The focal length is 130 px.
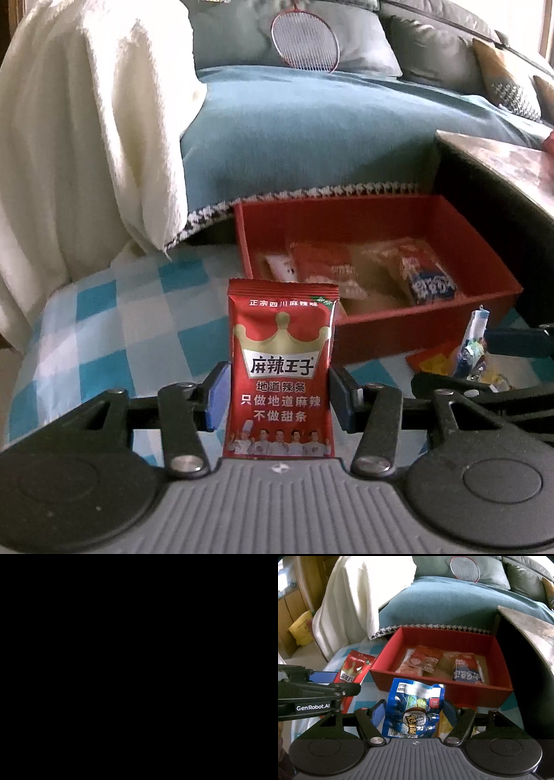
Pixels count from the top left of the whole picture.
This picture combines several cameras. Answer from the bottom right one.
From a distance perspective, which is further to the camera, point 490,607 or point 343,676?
point 490,607

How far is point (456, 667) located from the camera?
27.0cm

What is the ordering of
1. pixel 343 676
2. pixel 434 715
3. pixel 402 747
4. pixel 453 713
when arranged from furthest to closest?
pixel 343 676 > pixel 434 715 > pixel 453 713 > pixel 402 747

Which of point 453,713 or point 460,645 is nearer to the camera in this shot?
point 453,713

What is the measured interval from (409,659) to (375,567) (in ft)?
0.95

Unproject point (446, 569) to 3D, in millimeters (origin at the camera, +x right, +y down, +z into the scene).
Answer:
(188, -638, 591)

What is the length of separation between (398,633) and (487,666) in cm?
26.4

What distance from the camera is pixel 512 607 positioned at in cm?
29.2

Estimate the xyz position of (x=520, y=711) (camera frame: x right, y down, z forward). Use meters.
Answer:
(0.242, 0.090, 0.215)

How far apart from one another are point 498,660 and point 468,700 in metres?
0.13

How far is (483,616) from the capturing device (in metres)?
0.31

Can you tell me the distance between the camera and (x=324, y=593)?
1221 millimetres

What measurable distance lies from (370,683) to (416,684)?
0.687 ft

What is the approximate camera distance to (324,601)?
32.4 cm

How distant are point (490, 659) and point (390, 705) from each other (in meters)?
0.30

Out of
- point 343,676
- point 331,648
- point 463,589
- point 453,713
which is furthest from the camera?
point 331,648

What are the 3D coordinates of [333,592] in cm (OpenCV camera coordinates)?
(-27.5, -27.0, 30.1)

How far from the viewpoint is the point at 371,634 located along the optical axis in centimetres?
34.4

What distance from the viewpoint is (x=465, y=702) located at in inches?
9.48

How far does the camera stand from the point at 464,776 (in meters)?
0.03

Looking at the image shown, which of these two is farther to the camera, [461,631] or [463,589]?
[463,589]

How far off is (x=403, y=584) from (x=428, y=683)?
44.6cm

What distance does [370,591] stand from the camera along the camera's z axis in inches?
10.99
